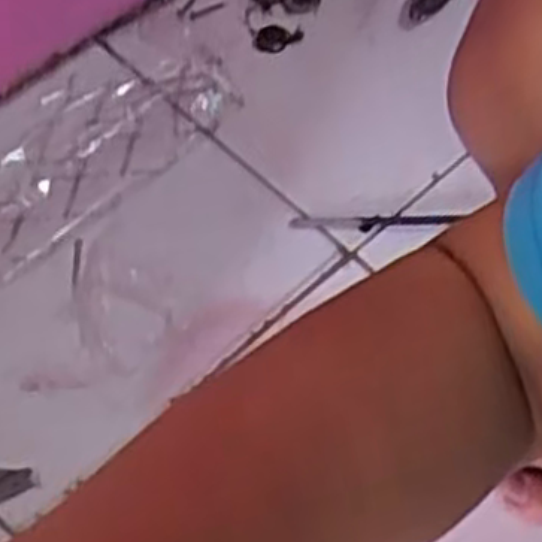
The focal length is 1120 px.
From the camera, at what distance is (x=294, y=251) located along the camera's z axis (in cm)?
81.5

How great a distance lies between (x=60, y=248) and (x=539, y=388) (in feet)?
1.618

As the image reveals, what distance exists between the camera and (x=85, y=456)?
2.421 feet

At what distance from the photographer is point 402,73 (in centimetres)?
90.5

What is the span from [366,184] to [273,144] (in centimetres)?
7.7

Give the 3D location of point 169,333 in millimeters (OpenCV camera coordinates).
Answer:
(-69, 43, 777)

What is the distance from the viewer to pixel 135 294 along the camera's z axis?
789mm

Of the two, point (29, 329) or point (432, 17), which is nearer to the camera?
point (29, 329)

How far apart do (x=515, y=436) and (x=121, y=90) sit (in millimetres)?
553

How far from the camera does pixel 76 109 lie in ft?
2.797

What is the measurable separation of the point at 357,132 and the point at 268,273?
0.468 ft

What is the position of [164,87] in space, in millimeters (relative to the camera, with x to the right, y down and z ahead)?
(-80, -139, 866)

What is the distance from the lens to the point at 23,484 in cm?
72.4

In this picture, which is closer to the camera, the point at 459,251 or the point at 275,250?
the point at 459,251

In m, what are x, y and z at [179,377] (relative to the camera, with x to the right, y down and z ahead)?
(-0.061, 0.071, 0.759)

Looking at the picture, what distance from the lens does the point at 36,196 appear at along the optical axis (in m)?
0.831

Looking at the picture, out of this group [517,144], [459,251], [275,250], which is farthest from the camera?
[275,250]

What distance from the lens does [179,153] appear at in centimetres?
84.9

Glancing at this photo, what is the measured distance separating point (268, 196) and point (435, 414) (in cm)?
51.4

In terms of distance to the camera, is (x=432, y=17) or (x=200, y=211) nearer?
(x=200, y=211)

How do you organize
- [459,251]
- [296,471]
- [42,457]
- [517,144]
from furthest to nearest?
[42,457] > [517,144] > [459,251] > [296,471]

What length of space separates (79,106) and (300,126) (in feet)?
0.541

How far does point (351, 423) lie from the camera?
0.322m
